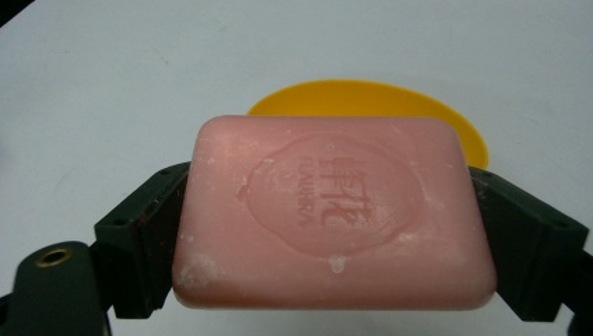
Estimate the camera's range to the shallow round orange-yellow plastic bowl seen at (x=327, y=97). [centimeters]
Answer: 18.7 centimeters
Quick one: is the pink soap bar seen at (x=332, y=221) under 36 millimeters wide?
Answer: No
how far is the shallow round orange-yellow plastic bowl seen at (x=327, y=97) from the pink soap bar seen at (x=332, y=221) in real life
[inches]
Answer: 5.1 inches
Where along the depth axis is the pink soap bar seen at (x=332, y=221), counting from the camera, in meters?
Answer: 0.071 meters
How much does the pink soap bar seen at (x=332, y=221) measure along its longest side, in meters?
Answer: 0.072 meters
